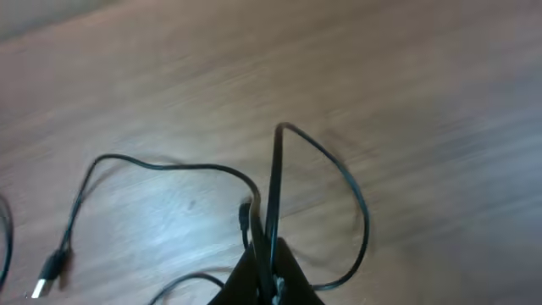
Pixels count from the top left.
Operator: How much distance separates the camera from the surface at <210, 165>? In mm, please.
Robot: 227 mm.
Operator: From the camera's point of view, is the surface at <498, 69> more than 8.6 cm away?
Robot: Yes.
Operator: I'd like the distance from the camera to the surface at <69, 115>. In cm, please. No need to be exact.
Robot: 25 cm.
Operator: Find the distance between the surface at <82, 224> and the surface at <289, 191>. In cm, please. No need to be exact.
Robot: 18 cm.
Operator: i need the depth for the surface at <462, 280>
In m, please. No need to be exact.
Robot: 0.19 m.
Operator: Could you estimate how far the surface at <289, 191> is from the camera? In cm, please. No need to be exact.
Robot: 22 cm.
